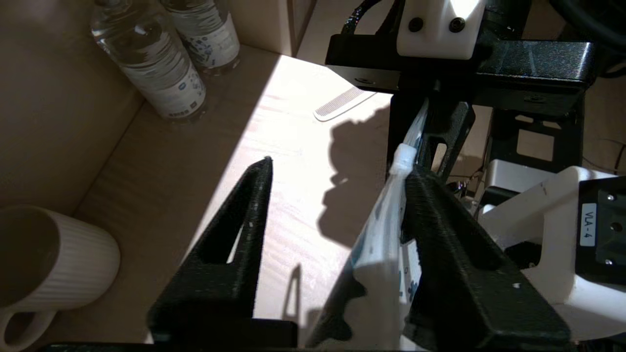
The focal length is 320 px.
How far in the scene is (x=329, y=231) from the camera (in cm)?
37.5

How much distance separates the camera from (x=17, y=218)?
292 millimetres

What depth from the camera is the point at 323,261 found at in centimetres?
36.3

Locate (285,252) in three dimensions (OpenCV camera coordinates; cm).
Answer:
(-3.4, 8.3, 36.6)

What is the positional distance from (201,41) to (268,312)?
1.074 ft

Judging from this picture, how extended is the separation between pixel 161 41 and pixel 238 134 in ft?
0.467

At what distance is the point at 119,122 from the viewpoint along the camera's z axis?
1.331 ft

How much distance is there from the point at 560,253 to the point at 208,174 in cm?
38.8

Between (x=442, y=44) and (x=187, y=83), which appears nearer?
(x=442, y=44)

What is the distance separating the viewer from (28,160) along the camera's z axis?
1.012 ft

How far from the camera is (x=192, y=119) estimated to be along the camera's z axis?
1.361 feet

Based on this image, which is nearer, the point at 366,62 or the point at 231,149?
the point at 366,62

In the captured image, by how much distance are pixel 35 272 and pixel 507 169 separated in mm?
658

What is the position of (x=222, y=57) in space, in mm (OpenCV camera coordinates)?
(-123, -163, 417)

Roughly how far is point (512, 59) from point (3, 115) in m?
0.384

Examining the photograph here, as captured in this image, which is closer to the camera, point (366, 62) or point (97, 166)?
point (366, 62)

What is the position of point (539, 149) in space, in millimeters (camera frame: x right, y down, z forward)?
(403, -56, 566)

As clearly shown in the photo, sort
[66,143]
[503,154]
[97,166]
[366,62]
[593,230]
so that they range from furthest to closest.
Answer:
1. [503,154]
2. [97,166]
3. [66,143]
4. [593,230]
5. [366,62]

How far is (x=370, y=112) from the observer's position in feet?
1.411

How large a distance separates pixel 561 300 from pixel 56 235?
0.453 meters

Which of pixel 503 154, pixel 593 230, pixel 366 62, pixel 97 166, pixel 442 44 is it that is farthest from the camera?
pixel 503 154

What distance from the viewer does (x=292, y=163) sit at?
40.4cm

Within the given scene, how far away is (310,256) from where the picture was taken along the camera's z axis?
364mm
